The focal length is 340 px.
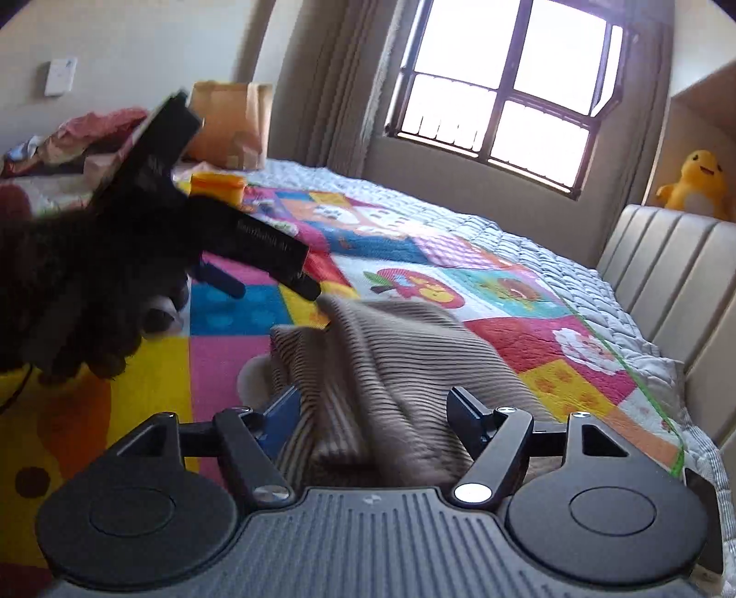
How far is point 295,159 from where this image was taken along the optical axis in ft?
7.25

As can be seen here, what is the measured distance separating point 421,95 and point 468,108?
33.2cm

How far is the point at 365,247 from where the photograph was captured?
517 mm

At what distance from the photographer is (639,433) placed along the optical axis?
0.818 ft

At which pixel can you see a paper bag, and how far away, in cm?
(230, 124), 95.3 cm

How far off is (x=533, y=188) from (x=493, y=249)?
1.28m

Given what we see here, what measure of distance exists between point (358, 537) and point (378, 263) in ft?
1.52

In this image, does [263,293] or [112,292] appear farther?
[263,293]

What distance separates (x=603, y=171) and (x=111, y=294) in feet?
7.15

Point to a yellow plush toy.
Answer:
[699,184]

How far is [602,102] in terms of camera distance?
4.012 ft

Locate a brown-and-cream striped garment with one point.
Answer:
(391, 368)

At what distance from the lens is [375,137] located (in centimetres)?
207.0

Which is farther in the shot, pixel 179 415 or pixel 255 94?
pixel 255 94

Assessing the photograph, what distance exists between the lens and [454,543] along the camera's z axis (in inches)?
1.65

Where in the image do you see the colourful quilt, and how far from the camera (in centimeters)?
(506,295), 53.1 centimeters

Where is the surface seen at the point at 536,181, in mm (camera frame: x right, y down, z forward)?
(963, -771, 1771)

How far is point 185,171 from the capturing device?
0.84m

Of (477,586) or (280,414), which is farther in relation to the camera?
(280,414)

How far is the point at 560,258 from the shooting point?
1.05 meters

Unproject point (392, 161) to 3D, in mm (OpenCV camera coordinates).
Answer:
(124, -976, 2075)
